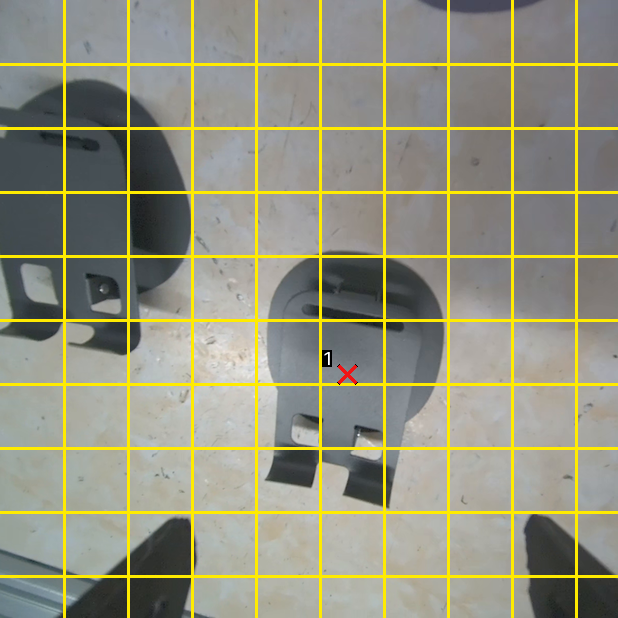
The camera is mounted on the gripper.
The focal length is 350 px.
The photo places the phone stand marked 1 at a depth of 0.149 meters.
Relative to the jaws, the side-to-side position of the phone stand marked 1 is 0.007 meters left.
